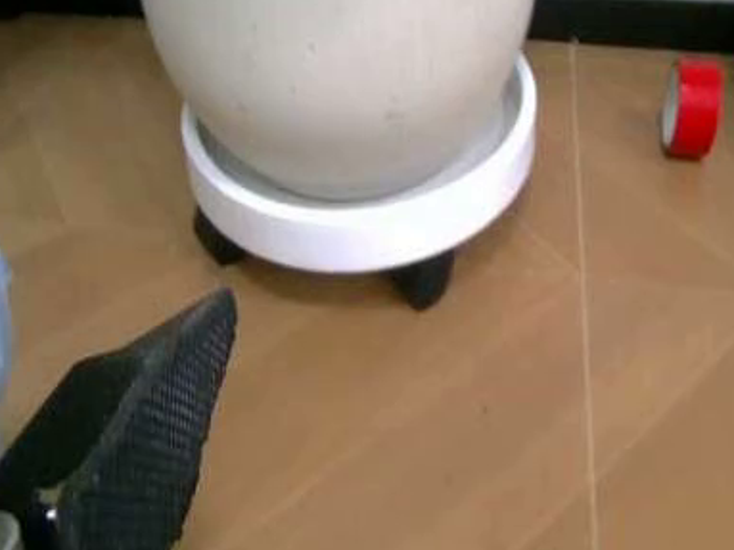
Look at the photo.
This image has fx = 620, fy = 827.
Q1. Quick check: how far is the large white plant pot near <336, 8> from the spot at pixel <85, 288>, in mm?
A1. 403

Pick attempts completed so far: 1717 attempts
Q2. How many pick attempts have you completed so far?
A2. 1717 attempts

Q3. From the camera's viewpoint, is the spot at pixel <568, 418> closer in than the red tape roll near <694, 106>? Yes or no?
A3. Yes

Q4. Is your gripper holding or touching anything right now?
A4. No, nothing that I can see.

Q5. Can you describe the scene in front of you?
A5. A large off-white pot sits on a round white stand with black casters, on a light brown floor with pale seam lines. A roll of red tape stands on its edge off to the right, near a dark baseboard. Part of a black, textured gripper finger shows at the lower left.

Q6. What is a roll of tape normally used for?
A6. It is used for sticking, sealing or marking things.

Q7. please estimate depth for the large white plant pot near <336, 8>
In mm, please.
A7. 473

